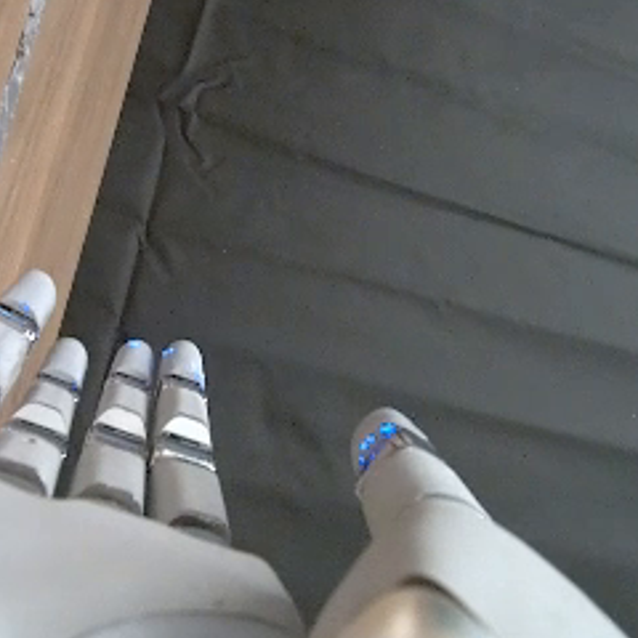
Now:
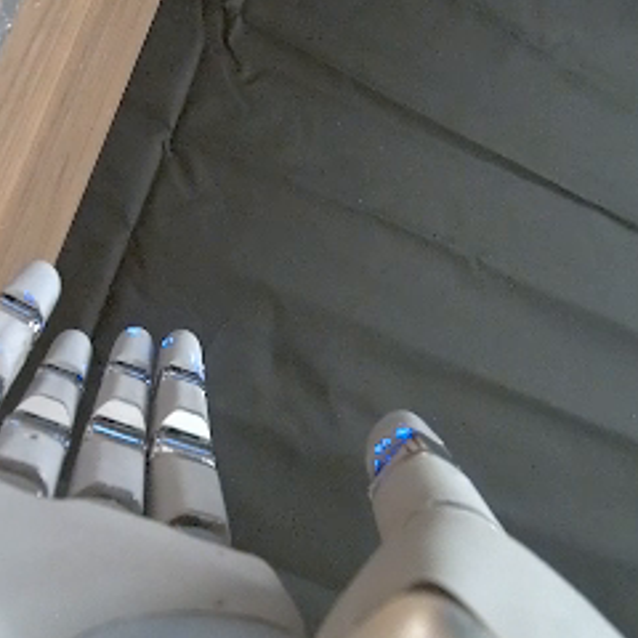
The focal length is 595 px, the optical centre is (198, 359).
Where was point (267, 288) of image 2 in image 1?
[250, 355]
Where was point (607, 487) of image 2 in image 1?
[601, 497]
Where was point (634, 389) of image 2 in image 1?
[610, 399]
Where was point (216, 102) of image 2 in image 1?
[182, 192]
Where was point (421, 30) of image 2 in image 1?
[360, 101]
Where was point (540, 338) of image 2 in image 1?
[514, 364]
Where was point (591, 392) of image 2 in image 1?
[570, 407]
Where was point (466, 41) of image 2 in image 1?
[403, 104]
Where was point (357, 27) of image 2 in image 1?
[302, 107]
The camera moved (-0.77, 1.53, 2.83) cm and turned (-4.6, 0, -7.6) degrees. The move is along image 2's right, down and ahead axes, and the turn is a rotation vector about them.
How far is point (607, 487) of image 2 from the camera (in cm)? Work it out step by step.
Match in image 1: (601, 497)
Lens distortion: small, but non-square pixels can throw off triangulation
Estimated depth ~ 51.8 cm
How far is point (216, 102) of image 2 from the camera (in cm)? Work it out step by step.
Match in image 1: (182, 192)
Lens distortion: small, but non-square pixels can throw off triangulation
Estimated depth ~ 50.0 cm
